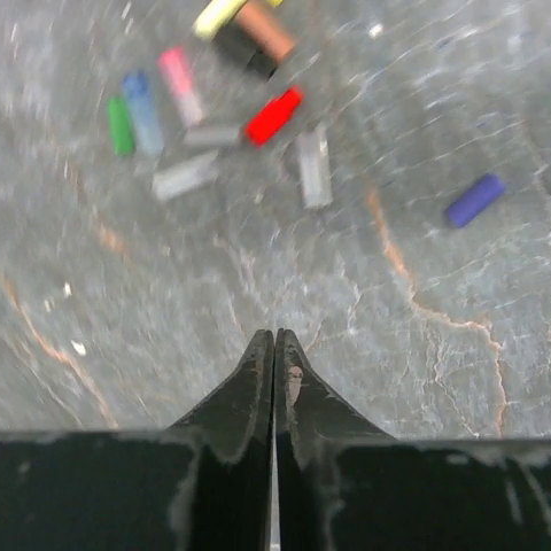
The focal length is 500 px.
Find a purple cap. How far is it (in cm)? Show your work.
Position in the image: (488, 188)
Edges: (451, 221), (499, 179)
Size in the image = √((499 - 451)² + (221 - 179)²) = 64 px
Actual size ≈ 3.1 cm
Depth = focal length × actual size / size in the image = 500 × 3.1 / 64 = 24.2 cm
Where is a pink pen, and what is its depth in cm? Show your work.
Position in the image: (175, 68)
Edges: (168, 51), (195, 124)
Size in the image = √((195 - 168)² + (124 - 51)²) = 78 px
Actual size ≈ 4.0 cm
Depth = focal length × actual size / size in the image = 500 × 4.0 / 78 = 25.6 cm
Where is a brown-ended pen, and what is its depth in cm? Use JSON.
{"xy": [269, 29], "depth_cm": 24.4}
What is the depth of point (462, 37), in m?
0.234
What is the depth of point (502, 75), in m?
0.237
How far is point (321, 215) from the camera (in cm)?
28.5
